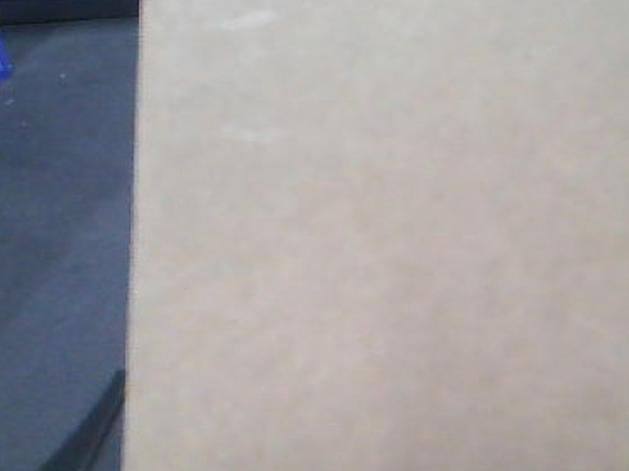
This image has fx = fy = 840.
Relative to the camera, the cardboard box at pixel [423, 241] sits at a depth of 79mm.
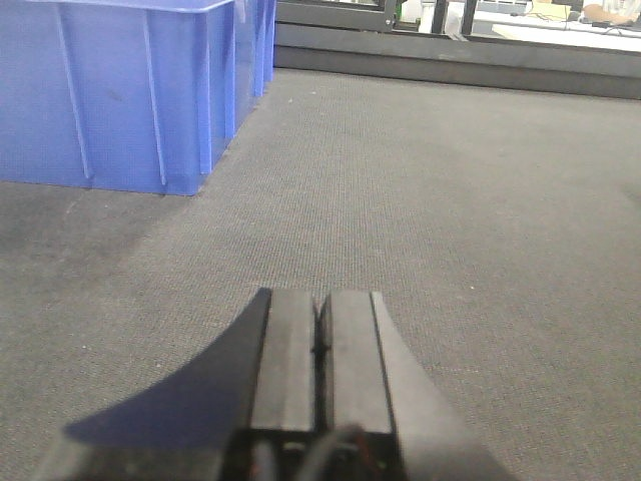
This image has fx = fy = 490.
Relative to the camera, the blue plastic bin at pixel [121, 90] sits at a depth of 410mm.
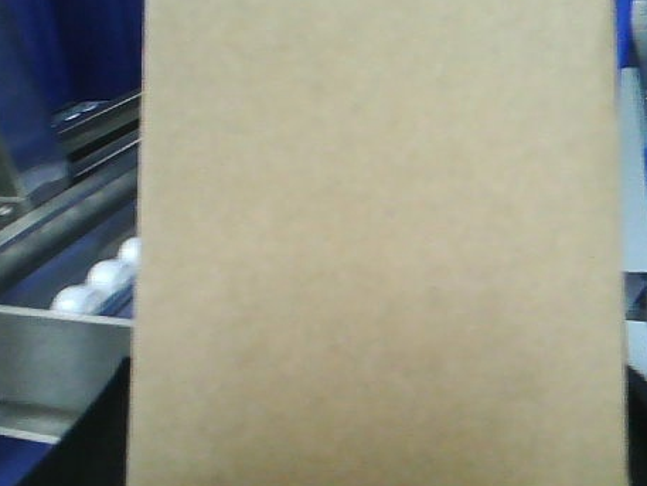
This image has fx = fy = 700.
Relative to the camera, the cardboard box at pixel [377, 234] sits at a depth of 82mm.
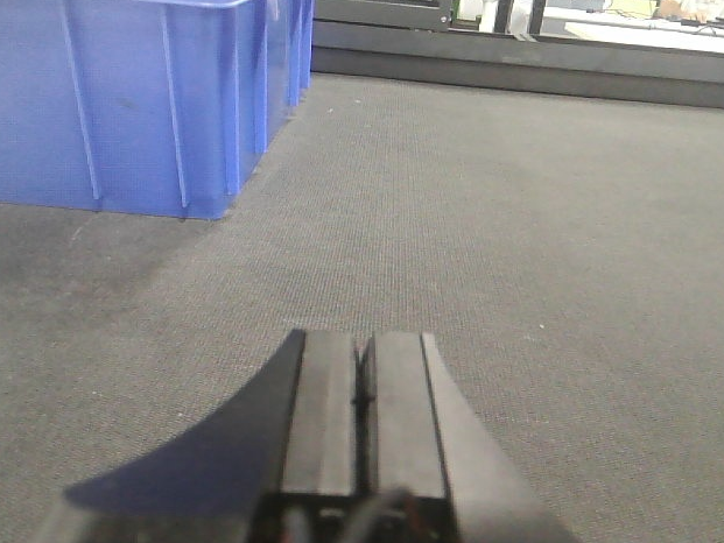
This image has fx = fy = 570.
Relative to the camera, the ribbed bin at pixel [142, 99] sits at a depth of 405mm.
